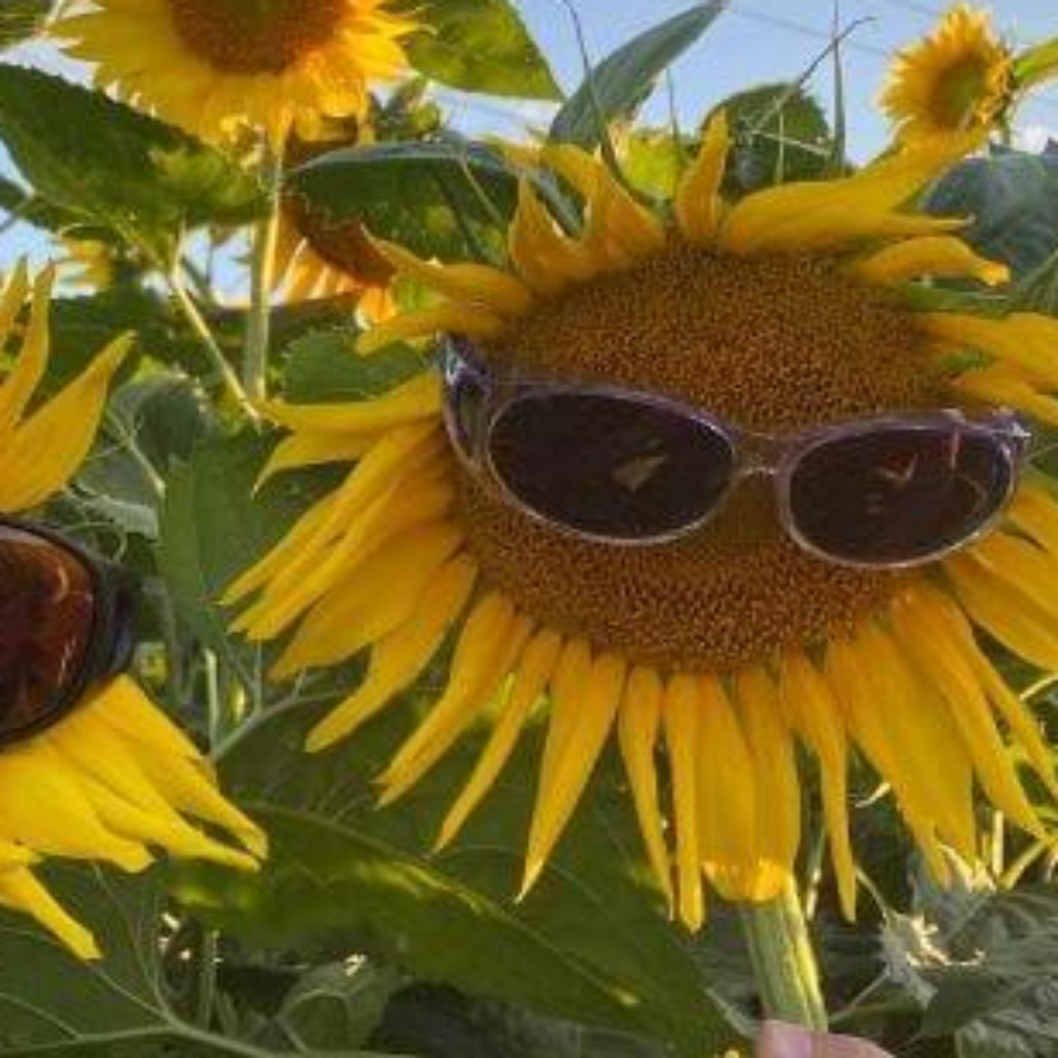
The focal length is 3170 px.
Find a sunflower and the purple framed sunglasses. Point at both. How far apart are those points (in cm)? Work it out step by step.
Sunflower: at (736, 582), depth ~ 81.0 cm
Purple framed sunglasses: at (709, 455), depth ~ 77.0 cm
Difference in the image plane ~ 3.5 cm
Depth difference = 81.0 - 77.0 = 4.0 cm
Total distance = sqrt(difference in the image plane**2 + depth difference**2) = sqrt(3.5**2 + 4.0**2) = 5.3 cm
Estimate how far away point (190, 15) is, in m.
1.411
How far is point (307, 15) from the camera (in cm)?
138.5
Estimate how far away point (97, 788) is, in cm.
74.0
